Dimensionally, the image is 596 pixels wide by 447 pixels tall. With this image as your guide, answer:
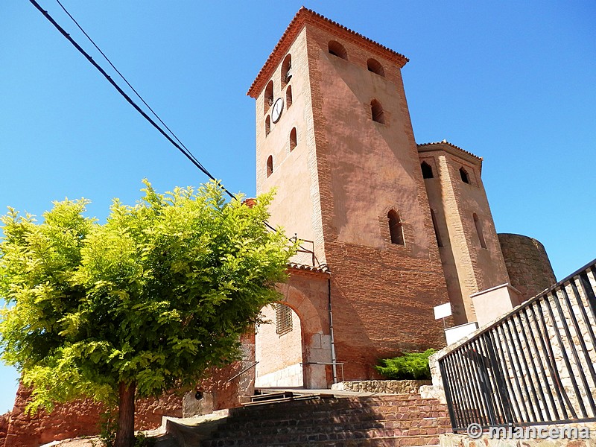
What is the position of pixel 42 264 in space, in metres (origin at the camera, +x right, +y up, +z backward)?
(-3.95, -0.64, -6.83)

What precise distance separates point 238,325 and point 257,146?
1413 cm

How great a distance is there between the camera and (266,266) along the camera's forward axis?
24.8 feet

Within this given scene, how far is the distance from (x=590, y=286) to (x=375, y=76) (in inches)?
676

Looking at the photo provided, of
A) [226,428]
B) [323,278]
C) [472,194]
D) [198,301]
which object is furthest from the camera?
[472,194]

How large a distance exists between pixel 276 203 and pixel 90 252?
11.5m

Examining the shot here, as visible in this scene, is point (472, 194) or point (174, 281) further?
point (472, 194)

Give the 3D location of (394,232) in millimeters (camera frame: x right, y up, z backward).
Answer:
(3537, -314, -16172)

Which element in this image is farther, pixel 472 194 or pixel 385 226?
pixel 472 194

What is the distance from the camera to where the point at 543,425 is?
12.4 feet

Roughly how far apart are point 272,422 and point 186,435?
1557mm

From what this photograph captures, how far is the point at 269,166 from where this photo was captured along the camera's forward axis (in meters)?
19.6

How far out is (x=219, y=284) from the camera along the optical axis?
720cm

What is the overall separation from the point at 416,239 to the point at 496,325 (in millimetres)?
11737

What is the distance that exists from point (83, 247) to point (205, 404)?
5133 millimetres

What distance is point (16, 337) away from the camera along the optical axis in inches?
280

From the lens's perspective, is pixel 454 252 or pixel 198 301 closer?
pixel 198 301

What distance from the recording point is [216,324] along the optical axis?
733cm

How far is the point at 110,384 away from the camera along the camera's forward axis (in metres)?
6.94

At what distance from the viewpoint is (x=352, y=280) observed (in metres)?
13.8

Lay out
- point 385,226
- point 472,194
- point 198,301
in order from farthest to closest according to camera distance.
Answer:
point 472,194 → point 385,226 → point 198,301

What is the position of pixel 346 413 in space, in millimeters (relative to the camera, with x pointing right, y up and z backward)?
(908, -3530, -8211)

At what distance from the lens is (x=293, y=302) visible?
41.2ft
